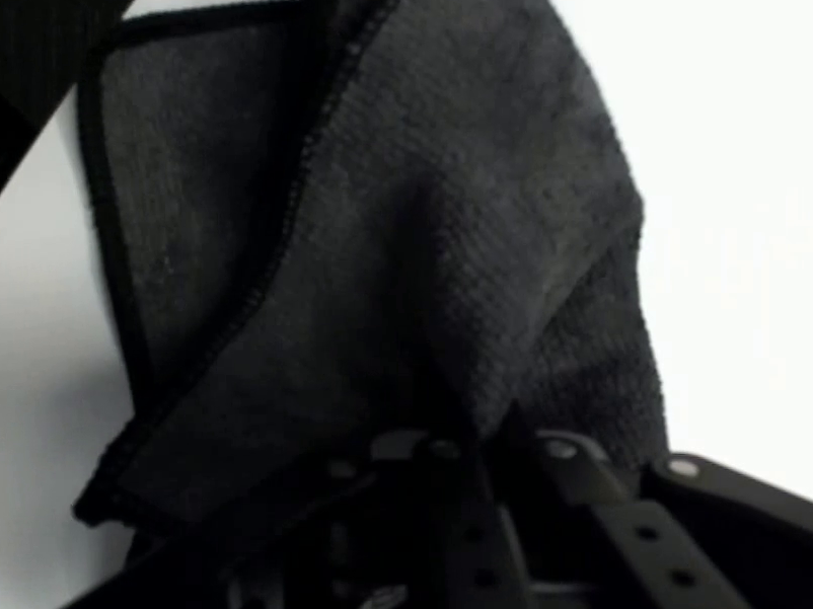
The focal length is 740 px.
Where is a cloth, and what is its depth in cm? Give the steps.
Position in the image: (367, 198)
Edge pixels: (105, 266), (641, 211)
Apparent size = sqrt((641 - 105)^2 + (266 - 211)^2) = 539 px
Actual size: about 11.8 cm
Depth = focal length * actual size / apparent size = 740 * 11.8 / 539 = 16.2 cm
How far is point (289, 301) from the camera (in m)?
0.16
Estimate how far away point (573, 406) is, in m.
0.15
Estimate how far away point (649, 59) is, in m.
0.21
